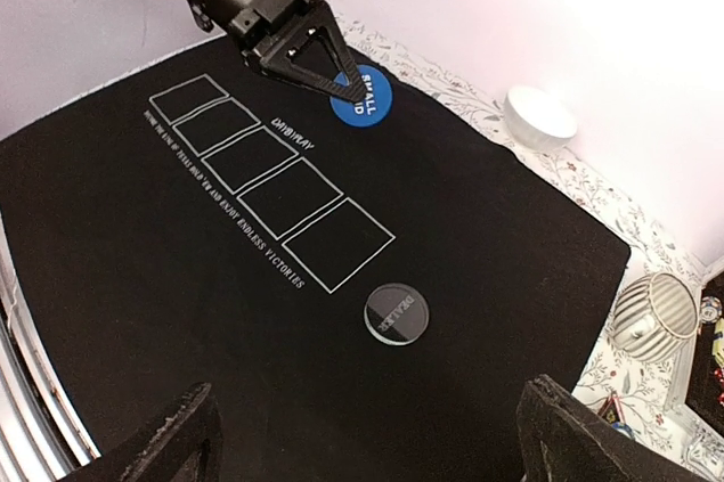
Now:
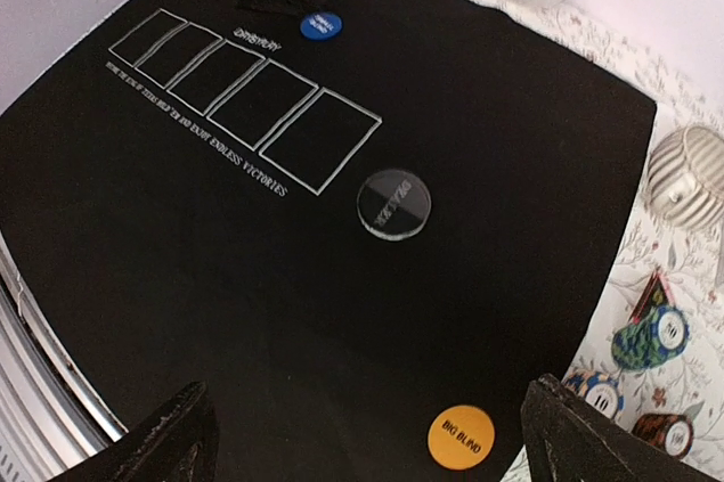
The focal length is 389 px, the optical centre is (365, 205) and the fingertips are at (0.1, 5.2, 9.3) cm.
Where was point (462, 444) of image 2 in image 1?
out of view
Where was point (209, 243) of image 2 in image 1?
[223, 314]
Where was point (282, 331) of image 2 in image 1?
[281, 406]
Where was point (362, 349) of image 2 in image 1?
[352, 434]
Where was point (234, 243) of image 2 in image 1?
[248, 320]
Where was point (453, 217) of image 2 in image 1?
[445, 332]
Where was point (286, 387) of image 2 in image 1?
[278, 458]
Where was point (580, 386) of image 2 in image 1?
out of view
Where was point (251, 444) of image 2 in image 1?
out of view
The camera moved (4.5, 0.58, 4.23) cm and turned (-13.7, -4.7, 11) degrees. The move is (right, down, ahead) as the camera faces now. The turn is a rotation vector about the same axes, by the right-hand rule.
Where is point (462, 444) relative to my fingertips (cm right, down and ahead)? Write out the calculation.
In image 1: out of view, so can't triangulate
Depth by eye ~ 23.5 cm
Right of the camera ~ 6.9 cm
Down from the camera ~ 17.0 cm
From the fingertips = (right, down, depth) - fingertips = (6.9, 17.0, 23.5) - (0.1, 5.2, 9.3) = (6.8, 11.8, 14.2) cm
Is that point where the fingertips would close? no
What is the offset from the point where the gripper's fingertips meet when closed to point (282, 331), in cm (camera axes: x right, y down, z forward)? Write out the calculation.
In image 1: (281, 406)
Lens distortion: large, but it has little effect on this depth
With the camera's turn undone = (281, 406) rotated by (13.7, 4.7, -11) degrees = (347, 306)
Disparity in x = 347 - 282 = 65 px
Pixels from centre = 347 - 365 = -18 px
Depth = (focal length * move right - pixels from centre * move ahead) / disparity = (389 * 4.5 - (-18) * 4.23) / 65 = (1750.5 - (-76.14)) / 65 = 1826.64 / 65 = 28.1 cm
Right of the camera ~ -6.4 cm
Down from the camera ~ 9.5 cm
From the fingertips = (right, down, depth) - fingertips = (-6.4, 9.5, 28.1) - (0.1, 5.2, 9.3) = (-6.5, 4.3, 18.8) cm
Is that point where the fingertips would close? no
